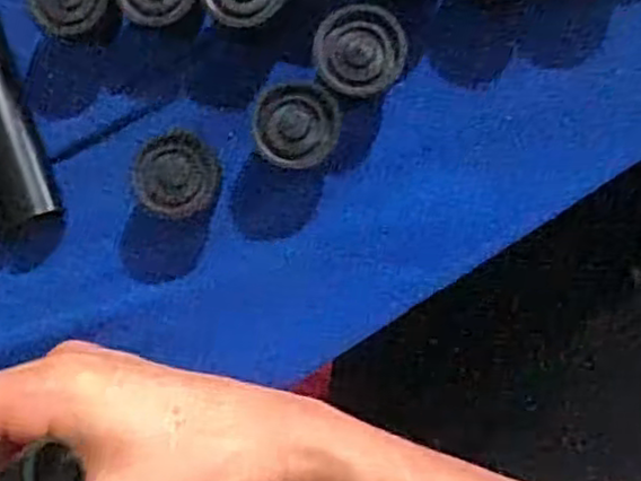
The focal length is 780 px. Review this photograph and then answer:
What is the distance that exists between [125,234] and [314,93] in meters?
0.106

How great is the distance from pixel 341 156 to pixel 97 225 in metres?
0.112

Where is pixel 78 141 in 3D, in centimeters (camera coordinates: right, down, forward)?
(-10.8, -4.4, 33.8)

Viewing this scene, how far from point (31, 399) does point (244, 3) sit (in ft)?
0.556

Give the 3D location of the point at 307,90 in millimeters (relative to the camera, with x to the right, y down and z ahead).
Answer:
(-5, -59, 305)

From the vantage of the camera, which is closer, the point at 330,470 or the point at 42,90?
the point at 330,470

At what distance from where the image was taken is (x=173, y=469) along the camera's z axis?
0.869 ft

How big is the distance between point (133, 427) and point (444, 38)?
7.86 inches

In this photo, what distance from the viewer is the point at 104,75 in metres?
0.337

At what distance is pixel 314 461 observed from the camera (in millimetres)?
283

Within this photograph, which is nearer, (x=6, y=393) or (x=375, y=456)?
(x=6, y=393)

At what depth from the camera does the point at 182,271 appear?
339 mm

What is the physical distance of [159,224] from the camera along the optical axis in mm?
338

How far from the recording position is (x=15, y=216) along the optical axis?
0.322m

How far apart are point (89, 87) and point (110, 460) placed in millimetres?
166

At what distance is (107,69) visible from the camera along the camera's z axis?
0.337m

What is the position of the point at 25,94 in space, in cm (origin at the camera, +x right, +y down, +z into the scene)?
(-13.1, -6.5, 33.4)

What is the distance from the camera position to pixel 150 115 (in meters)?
0.337

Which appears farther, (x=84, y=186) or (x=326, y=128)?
(x=84, y=186)

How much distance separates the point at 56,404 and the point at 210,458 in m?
0.056

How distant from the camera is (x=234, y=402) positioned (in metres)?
0.286

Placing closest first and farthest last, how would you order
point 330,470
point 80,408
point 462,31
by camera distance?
point 80,408, point 330,470, point 462,31

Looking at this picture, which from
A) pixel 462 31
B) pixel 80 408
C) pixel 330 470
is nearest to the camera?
pixel 80 408
